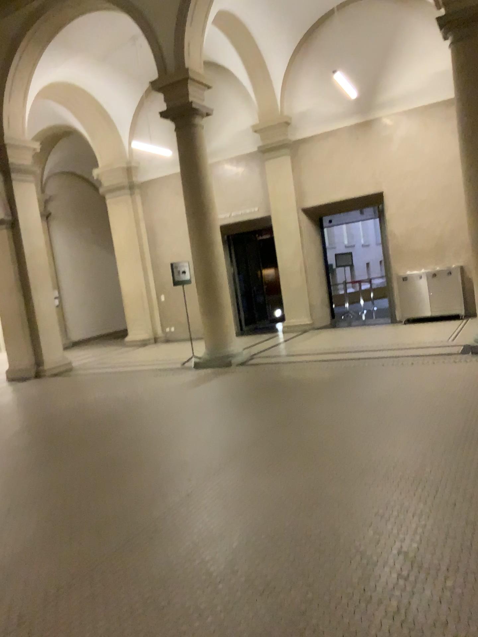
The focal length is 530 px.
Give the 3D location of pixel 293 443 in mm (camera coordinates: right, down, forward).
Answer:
(449, 1057, 4281)

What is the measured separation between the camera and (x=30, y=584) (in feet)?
8.86

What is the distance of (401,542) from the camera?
2623mm

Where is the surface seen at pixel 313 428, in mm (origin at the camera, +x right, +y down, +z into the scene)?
(652, 1002, 4582)

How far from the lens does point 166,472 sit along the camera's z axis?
13.1 feet

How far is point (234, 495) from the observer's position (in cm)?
343

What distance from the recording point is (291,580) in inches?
95.7

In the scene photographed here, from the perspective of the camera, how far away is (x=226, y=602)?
234cm

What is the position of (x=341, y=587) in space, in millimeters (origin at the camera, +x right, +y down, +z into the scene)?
(450, 1204, 2324)

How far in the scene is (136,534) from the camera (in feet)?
10.1

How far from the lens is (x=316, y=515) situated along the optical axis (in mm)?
3016

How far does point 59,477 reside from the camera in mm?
4223

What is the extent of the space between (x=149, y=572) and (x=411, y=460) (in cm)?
189

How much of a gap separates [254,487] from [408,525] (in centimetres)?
107
